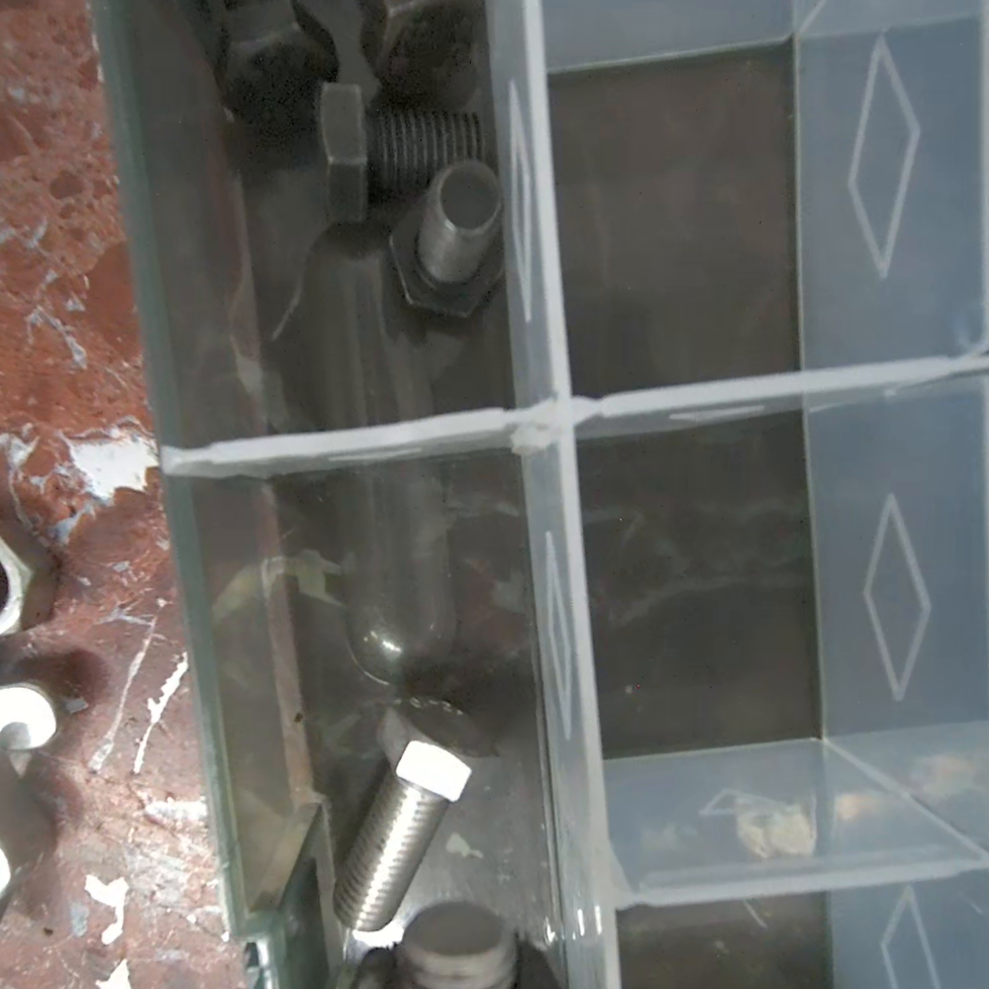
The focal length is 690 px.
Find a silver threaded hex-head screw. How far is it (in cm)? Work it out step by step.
Pixel: (433, 742)
Edge pixels: (335, 903), (456, 708)
Span in the image = √((456 - 335)² + (903 - 708)²) = 229 px
Real span ≈ 5.0 cm
Depth = focal length × real span / span in the image = 690 × 5.0 / 229 = 15.1 cm
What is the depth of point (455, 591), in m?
0.162
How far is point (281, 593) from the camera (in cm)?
16.1
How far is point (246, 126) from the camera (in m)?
0.147
